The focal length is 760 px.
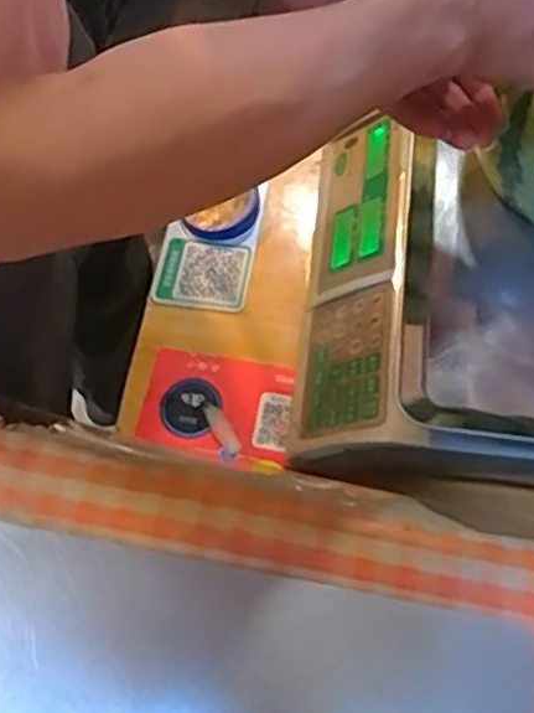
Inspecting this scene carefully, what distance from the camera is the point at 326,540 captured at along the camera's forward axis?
17.27 inches

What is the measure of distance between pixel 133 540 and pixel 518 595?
0.207 meters

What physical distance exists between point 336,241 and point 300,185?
11.4 cm

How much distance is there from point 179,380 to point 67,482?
22.3 cm

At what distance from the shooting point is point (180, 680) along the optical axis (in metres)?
0.415

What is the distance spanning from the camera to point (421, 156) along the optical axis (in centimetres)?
60.0

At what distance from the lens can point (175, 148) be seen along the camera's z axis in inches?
11.89

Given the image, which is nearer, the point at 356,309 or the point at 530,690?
the point at 530,690

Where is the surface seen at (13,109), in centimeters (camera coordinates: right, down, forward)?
(-9.4, -9.2, 27.1)

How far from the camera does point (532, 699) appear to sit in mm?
405

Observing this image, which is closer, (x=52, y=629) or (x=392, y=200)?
(x=52, y=629)

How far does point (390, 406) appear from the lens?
553 mm

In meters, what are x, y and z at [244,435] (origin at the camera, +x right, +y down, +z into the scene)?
(-0.018, 0.059, 0.650)

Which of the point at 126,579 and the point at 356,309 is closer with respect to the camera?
the point at 126,579

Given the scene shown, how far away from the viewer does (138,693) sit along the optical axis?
1.354 feet

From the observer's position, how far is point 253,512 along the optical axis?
44.6 centimetres

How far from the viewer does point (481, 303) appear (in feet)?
1.817

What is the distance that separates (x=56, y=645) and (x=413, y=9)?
37.0 cm

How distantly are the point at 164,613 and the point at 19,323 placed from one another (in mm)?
251

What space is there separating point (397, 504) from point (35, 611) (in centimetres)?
20.4

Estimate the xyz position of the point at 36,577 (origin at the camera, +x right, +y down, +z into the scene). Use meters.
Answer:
(-0.124, 0.113, 0.440)
